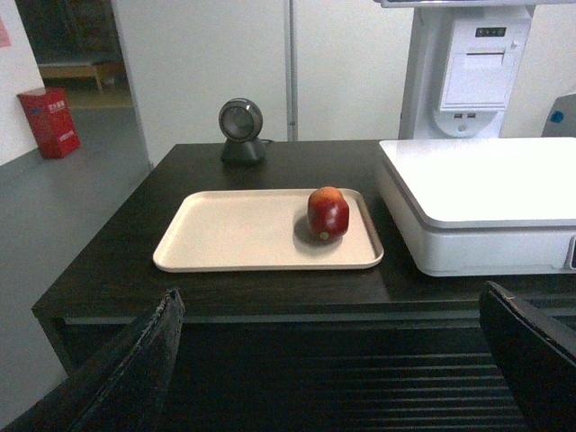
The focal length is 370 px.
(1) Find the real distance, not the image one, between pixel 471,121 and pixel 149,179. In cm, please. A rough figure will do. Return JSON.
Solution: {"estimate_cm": 62}
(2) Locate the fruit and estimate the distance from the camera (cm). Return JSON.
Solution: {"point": [327, 213], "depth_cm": 48}
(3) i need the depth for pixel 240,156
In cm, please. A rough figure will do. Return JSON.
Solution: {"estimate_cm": 76}
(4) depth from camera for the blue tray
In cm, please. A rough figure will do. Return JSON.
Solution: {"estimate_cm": null}
